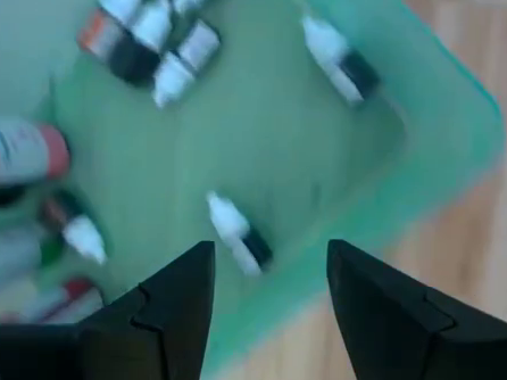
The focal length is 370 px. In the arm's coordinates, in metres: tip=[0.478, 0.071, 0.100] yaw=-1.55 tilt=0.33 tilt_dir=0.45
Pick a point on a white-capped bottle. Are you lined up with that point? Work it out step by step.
White-capped bottle: at (249, 247)
Going straight down, the gripper lands at: (283, 220)
Offset right in the image ≈ -0.017 m
Offset up in the image ≈ -0.013 m
Image right, in the arm's axes = (cos(yaw), sin(yaw)) = (cos(-1.55), sin(-1.55)) = (0.021, -1.000)
Image up, in the arm's axes = (-sin(yaw), cos(yaw)) = (1.000, 0.021)
Move = offset right · image right + offset up · image up = -0.017 · (0.021, -1.000) + (-0.013) · (1.000, 0.021) = (-0.013, 0.017) m
Target = tip + move = (0.478, 0.071) + (-0.013, 0.017) = (0.465, 0.088) m
Length of the move = √((-0.013)² + 0.017²) = 0.021 m
Lined up (within 0.02 m)? 0.021 ≥ 0.02, so no
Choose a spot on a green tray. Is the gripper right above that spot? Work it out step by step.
Green tray: at (334, 172)
Going straight down, the gripper lands at: (283, 220)
Offset right in the image ≈ 0.028 m
Offset up in the image ≈ 0.027 m
Image right, in the arm's axes = (cos(yaw), sin(yaw)) = (cos(-1.55), sin(-1.55)) = (0.021, -1.000)
Image up, in the arm's axes = (-sin(yaw), cos(yaw)) = (1.000, 0.021)
Move = offset right · image right + offset up · image up = 0.028 · (0.021, -1.000) + 0.027 · (1.000, 0.021) = (0.028, -0.027) m
Target = tip + move = (0.478, 0.071) + (0.028, -0.027) = (0.506, 0.044) m
Length of the move = √(0.028² + (-0.027)²) = 0.039 m
Lined up (within 0.02 m)? 0.039 ≥ 0.02, so no
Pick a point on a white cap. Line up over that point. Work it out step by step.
White cap: at (150, 30)
Going straight down, the gripper lands at: (283, 220)
Offset right in the image ≈ -0.068 m
Offset up in the image ≈ 0.100 m
Image right, in the arm's axes = (cos(yaw), sin(yaw)) = (cos(-1.55), sin(-1.55)) = (0.021, -1.000)
Image up, in the arm's axes = (-sin(yaw), cos(yaw)) = (1.000, 0.021)
Move = offset right · image right + offset up · image up = -0.068 · (0.021, -1.000) + 0.100 · (1.000, 0.021) = (0.099, 0.070) m
Target = tip + move = (0.478, 0.071) + (0.099, 0.070) = (0.577, 0.141) m
Length of the move = √(0.099² + 0.070²) = 0.121 m
Lined up already (within 0.02 m)? 0.121 ≥ 0.02, so no
